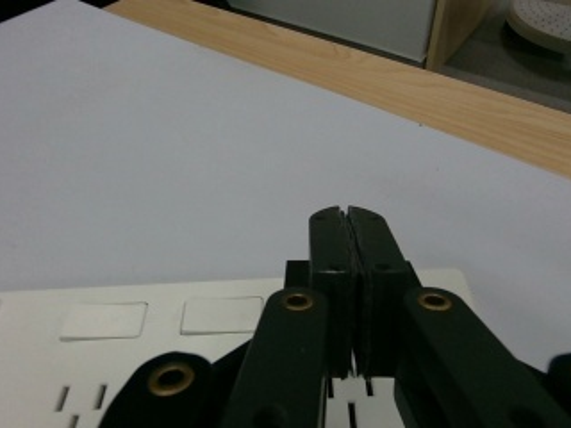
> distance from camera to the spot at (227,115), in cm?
About 26.4 cm.
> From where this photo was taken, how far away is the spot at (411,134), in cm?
That's 23.6 cm.
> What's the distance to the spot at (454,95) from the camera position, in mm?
It's 293 mm away.
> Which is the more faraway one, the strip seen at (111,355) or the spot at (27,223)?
Farther: the spot at (27,223)
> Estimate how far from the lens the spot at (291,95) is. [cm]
Approximately 27.4 cm.
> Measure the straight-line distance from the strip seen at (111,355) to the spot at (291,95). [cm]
That's roughly 20.1 cm.
